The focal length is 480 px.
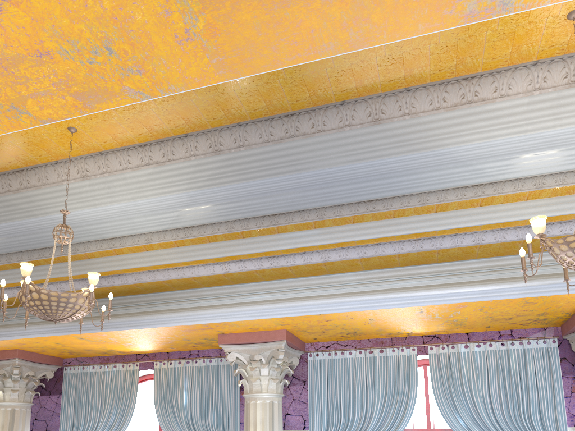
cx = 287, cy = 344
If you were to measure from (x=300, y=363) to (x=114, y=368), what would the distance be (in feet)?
11.3

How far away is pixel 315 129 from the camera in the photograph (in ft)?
15.7

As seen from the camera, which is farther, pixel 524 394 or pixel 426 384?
pixel 426 384

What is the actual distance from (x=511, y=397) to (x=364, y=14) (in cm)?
605

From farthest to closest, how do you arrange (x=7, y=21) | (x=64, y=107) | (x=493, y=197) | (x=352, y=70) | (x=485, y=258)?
1. (x=485, y=258)
2. (x=493, y=197)
3. (x=352, y=70)
4. (x=64, y=107)
5. (x=7, y=21)

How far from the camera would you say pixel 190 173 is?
5.28 meters

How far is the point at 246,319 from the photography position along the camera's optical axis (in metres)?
6.24

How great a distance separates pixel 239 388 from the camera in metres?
7.91

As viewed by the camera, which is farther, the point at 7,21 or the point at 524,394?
the point at 524,394

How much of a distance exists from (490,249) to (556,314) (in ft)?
4.88

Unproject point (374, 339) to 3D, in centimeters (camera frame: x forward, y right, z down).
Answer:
(750, 135, -9)

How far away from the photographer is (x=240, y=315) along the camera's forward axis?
20.4ft

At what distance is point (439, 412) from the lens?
7.51 meters

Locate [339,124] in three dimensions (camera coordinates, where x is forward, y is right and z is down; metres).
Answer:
(4.73, 0.51, -2.16)

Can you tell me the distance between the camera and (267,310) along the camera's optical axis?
6.10 metres

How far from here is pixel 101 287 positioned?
6.65 metres

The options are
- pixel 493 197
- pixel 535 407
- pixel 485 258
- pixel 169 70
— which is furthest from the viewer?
pixel 535 407

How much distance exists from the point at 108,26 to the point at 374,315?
186 inches

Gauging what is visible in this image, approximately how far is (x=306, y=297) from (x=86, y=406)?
5.05 m

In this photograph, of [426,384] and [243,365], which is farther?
[426,384]

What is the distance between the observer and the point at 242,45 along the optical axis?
1852 mm

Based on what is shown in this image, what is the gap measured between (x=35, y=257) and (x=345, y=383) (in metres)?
4.72

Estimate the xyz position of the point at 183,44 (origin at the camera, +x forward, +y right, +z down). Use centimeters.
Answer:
(184, -40, -115)
